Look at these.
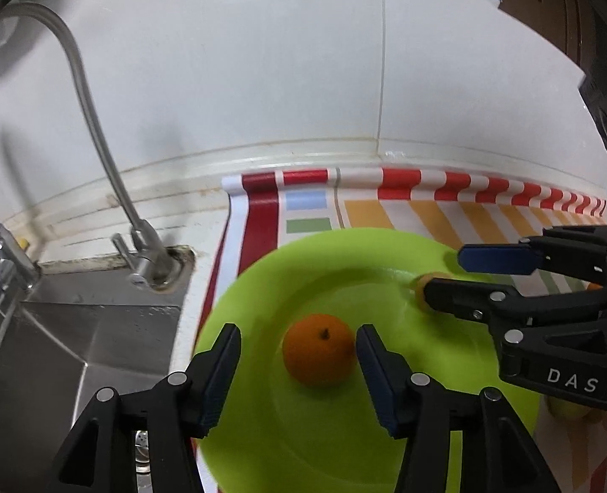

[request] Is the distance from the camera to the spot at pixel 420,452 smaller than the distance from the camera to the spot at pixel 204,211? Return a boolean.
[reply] True
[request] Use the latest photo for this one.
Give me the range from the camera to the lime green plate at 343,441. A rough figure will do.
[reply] 108 millimetres.
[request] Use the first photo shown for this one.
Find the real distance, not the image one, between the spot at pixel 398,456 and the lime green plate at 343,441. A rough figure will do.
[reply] 33 millimetres.
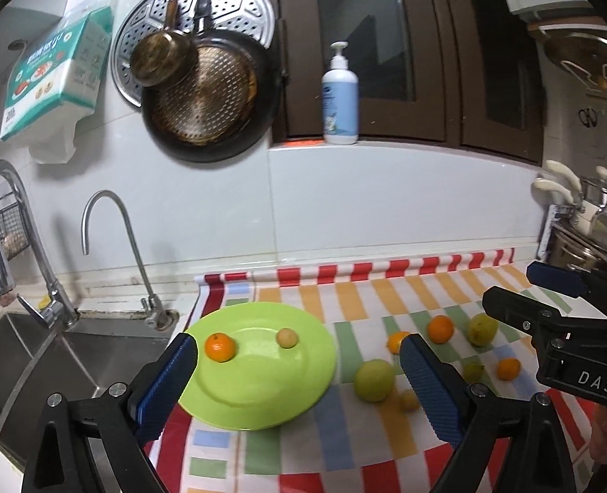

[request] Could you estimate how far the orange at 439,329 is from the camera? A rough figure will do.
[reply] 315 millimetres.
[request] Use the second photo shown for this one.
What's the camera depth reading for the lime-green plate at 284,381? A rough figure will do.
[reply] 283 millimetres.
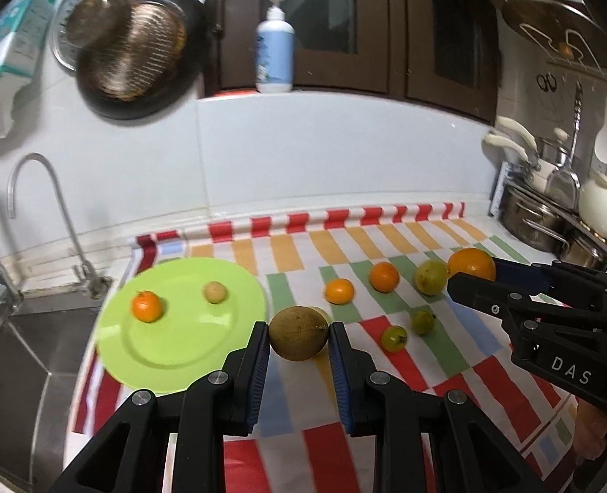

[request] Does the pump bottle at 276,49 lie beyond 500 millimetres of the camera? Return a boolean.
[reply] False
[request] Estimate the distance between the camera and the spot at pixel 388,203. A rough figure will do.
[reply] 505 millimetres.
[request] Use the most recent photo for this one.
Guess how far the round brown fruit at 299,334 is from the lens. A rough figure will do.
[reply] 102 millimetres.
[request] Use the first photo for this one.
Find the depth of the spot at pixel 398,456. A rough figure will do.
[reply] 98 millimetres.
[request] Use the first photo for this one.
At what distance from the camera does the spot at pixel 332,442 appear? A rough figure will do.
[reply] 108 millimetres.
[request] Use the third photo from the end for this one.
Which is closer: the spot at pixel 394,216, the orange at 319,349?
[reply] The orange at 319,349.
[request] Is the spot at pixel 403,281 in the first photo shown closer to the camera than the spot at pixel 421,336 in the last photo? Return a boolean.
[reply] True
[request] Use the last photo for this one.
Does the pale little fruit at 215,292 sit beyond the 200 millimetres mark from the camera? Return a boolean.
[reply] True
